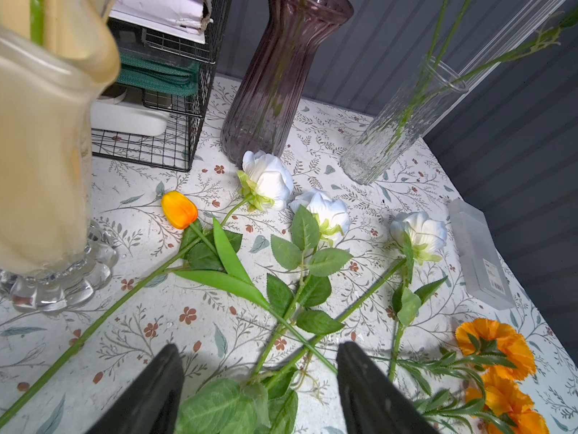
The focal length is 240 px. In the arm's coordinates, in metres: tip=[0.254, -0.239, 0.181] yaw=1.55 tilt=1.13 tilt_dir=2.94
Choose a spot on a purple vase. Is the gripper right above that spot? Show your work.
Purple vase: pixel (258, 121)
Going straight down, the gripper lands at: (194, 385)
Gap right in the picture: about 0.034 m
Gap up in the picture: about 0.278 m
Picture right, in the arm's axes = (cos(yaw), sin(yaw)) = (cos(1.55), sin(1.55)) = (0.021, 1.000)
Picture up, in the arm's axes = (-sin(yaw), cos(yaw)) = (-1.000, 0.021)
Move = gap right * picture right + gap up * picture up = 0.034 * (0.021, 1.000) + 0.278 * (-1.000, 0.021) = (-0.277, 0.040) m
Target = tip + move = (0.254, -0.239) + (-0.277, 0.040) = (-0.023, -0.199) m
Length of the move = sqrt((-0.277)^2 + 0.040^2) = 0.280 m
Lined up (within 0.02 m)? 0.280 >= 0.02, so no
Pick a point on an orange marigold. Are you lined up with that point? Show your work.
Orange marigold: pixel (487, 329)
Going straight down, the gripper lands at: (194, 385)
Gap right in the picture: about 0.381 m
Gap up in the picture: about 0.063 m
Picture right, in the arm's axes = (cos(yaw), sin(yaw)) = (cos(1.55), sin(1.55)) = (0.021, 1.000)
Picture up, in the arm's axes = (-sin(yaw), cos(yaw)) = (-1.000, 0.021)
Move = gap right * picture right + gap up * picture up = 0.381 * (0.021, 1.000) + 0.063 * (-1.000, 0.021) = (-0.055, 0.382) m
Target = tip + move = (0.254, -0.239) + (-0.055, 0.382) = (0.199, 0.143) m
Length of the move = sqrt((-0.055)^2 + 0.382^2) = 0.386 m
Lined up (within 0.02 m)? 0.386 >= 0.02, so no
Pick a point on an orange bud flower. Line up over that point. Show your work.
Orange bud flower: pixel (179, 208)
Going straight down, the gripper lands at: (194, 385)
Gap right in the picture: about -0.044 m
Gap up in the picture: about 0.156 m
Picture right, in the arm's axes = (cos(yaw), sin(yaw)) = (cos(1.55), sin(1.55)) = (0.021, 1.000)
Picture up, in the arm's axes = (-sin(yaw), cos(yaw)) = (-1.000, 0.021)
Move = gap right * picture right + gap up * picture up = -0.044 * (0.021, 1.000) + 0.156 * (-1.000, 0.021) = (-0.157, -0.041) m
Target = tip + move = (0.254, -0.239) + (-0.157, -0.041) = (0.097, -0.280) m
Length of the move = sqrt((-0.157)^2 + (-0.041)^2) = 0.162 m
Lined up to begin with (within 0.02 m)? 0.162 >= 0.02, so no
